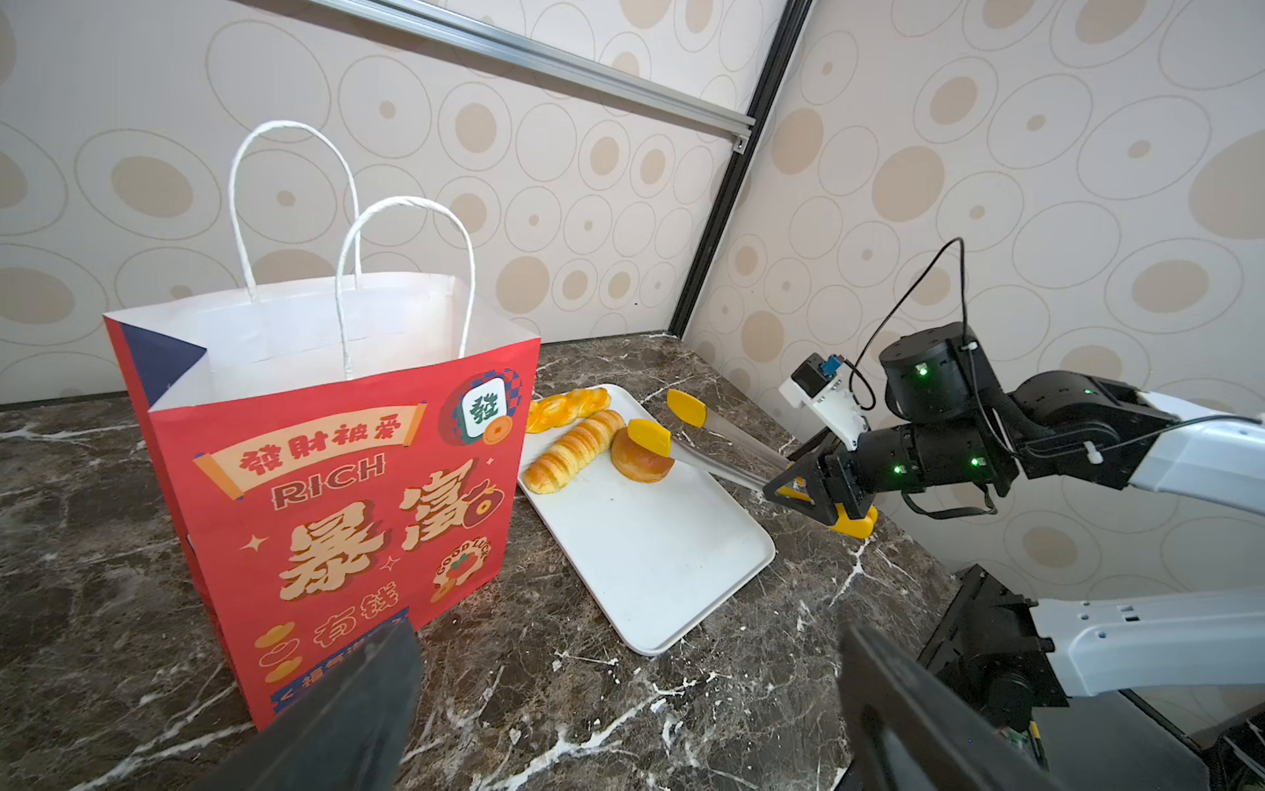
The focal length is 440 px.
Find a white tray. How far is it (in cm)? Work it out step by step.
Location: (661, 545)
Endpoints: (604, 453), (711, 611)
Size in pixels = √((711 - 604)² + (611 - 453)²) = 191 px
Physical size ≈ 24.5 cm
Distance = focal length × physical size / size in pixels = 440 × 24.5 / 191 = 56.4 cm
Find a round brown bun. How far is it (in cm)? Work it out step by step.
Location: (639, 463)
Endpoints: (612, 443), (663, 477)
Size in pixels = √((663 - 612)² + (477 - 443)²) = 61 px
Physical size ≈ 8.6 cm
Distance = focal length × physical size / size in pixels = 440 × 8.6 / 61 = 62.0 cm
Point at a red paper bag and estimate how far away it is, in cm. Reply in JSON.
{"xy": [336, 418], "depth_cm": 22.8}
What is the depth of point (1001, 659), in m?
0.44
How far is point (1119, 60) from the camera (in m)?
0.53
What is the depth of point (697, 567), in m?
0.55
